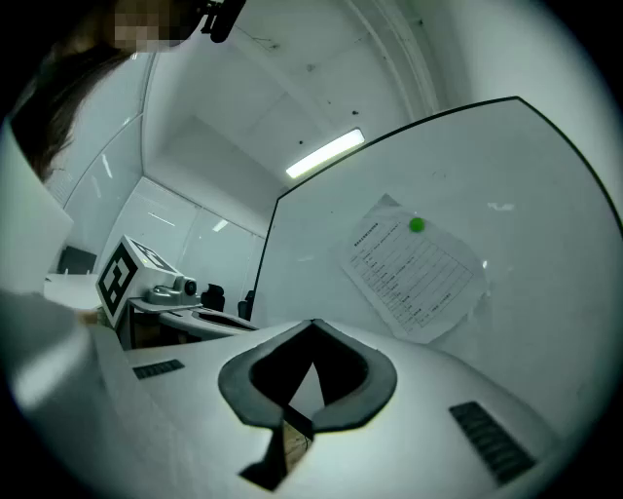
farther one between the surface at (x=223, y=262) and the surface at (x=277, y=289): the surface at (x=223, y=262)
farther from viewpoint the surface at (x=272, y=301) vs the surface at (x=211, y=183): the surface at (x=211, y=183)
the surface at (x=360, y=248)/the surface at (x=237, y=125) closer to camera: the surface at (x=360, y=248)
